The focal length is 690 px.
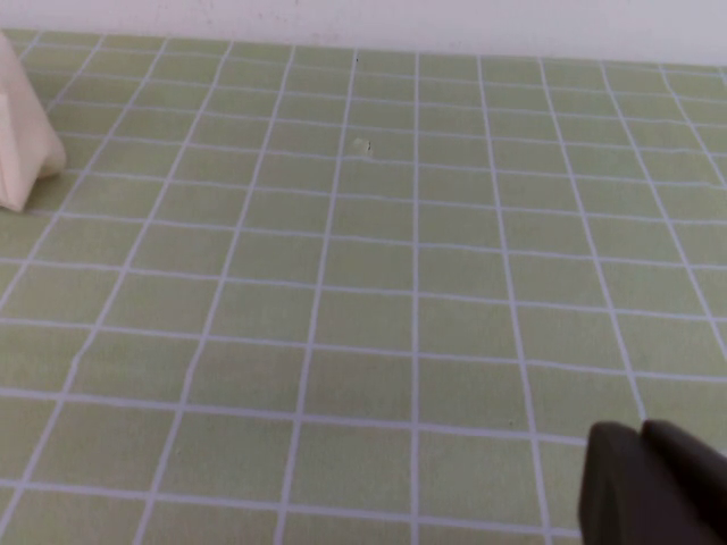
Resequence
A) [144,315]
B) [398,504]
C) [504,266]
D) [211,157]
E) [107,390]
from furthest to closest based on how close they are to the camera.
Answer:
[211,157] > [504,266] > [144,315] > [107,390] > [398,504]

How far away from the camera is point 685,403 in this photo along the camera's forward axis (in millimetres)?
317

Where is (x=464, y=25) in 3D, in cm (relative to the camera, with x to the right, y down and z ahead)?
(8.2, -20.9, 55.4)

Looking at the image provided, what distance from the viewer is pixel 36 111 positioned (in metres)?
0.361

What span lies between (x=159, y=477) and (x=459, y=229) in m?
0.215

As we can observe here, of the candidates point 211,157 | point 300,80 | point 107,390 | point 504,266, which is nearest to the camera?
point 107,390

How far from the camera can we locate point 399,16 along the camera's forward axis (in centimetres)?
54.9

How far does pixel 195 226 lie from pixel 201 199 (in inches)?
1.00

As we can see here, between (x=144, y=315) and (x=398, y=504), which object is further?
(x=144, y=315)

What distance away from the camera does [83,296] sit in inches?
13.31

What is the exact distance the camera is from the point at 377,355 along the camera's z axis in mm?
324

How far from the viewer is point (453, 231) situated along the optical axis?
39.7 centimetres

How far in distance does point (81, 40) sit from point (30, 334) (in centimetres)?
31.2

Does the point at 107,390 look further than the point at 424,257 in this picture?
No

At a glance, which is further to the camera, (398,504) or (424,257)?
(424,257)

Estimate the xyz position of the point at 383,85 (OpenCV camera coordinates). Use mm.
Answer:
(17, -151, 518)

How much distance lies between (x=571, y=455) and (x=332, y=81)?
1.111 feet

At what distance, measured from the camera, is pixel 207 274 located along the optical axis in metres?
0.357

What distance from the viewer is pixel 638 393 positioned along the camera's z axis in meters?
0.319

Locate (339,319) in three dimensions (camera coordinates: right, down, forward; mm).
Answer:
(-11, 16, 339)

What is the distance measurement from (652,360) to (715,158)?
21.3 centimetres

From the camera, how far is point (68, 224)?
0.377 meters
